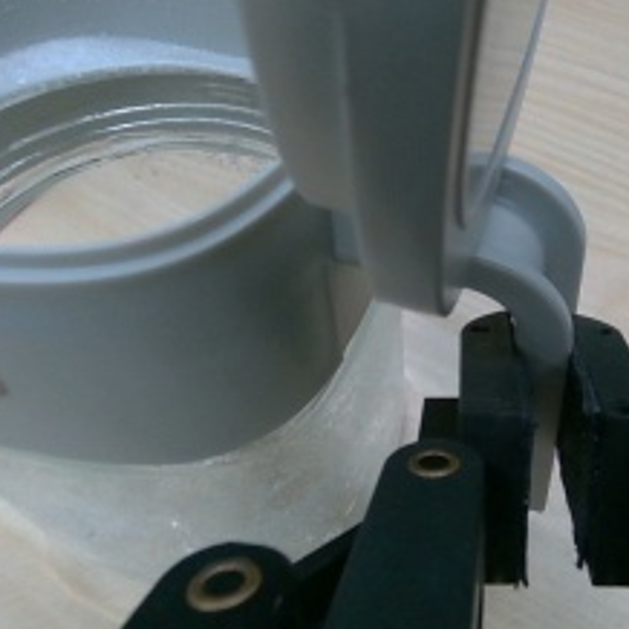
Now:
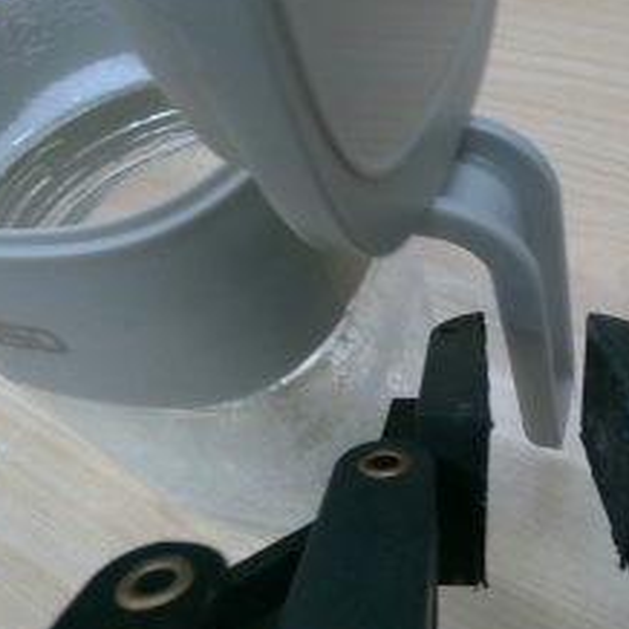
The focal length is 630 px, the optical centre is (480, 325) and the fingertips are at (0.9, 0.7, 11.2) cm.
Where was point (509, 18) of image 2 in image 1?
[548, 24]
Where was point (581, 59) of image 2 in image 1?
[619, 76]
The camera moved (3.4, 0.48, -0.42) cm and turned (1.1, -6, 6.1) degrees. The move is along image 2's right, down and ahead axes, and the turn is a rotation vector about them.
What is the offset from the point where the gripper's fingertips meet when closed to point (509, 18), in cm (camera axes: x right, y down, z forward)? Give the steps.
In image 1: (548, 24)
Lens distortion: small
Without the rotation = (548, 24) rotated by (-1.1, 6, -6.1) degrees = (583, 26)
Shift in x = 583 − 509 = 74 px
Pixels from centre = 583 − 480 = 103 px
Depth = (focal length × move right − pixels from centre × move ahead) ÷ shift = (630 × 3.4 − 103 × (-0.42)) ÷ 74 = (2142 − (-43.26)) ÷ 74 = 2185.26 ÷ 74 = 29.5 cm
Right of the camera = (x − centre x) × depth ÷ focal length = (509 − 480) × 29.5 ÷ 630 = 1.4 cm
Down from the camera = (y − centre y) × depth ÷ focal length = (18 − 325) × 29.5 ÷ 630 = -14.4 cm
Offset = (right, down, depth) − fingertips = (1.4, -14.4, 29.5) − (0.9, 0.7, 11.2) = (0.5, -15.1, 18.3) cm
Is that point where the fingertips would close? no
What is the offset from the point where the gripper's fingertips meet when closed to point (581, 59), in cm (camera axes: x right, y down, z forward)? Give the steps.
In image 1: (619, 76)
Lens distortion: small
Without the rotation = (619, 76) rotated by (-1.1, 6, -6.1) degrees = (661, 66)
Shift in x = 661 − 581 = 80 px
Pixels from centre = 661 − 480 = 181 px
Depth = (focal length × move right − pixels from centre × move ahead) ÷ shift = (630 × 3.4 − 181 × (-0.42)) ÷ 80 = (2142 − (-76.02)) ÷ 80 = 2218.02 ÷ 80 = 27.7 cm
Right of the camera = (x − centre x) × depth ÷ focal length = (581 − 480) × 27.7 ÷ 630 = 4.4 cm
Down from the camera = (y − centre y) × depth ÷ focal length = (59 − 325) × 27.7 ÷ 630 = -11.7 cm
Offset = (right, down, depth) − fingertips = (4.4, -11.7, 27.7) − (0.9, 0.7, 11.2) = (3.5, -12.4, 16.5) cm
Is that point where the fingertips would close? no
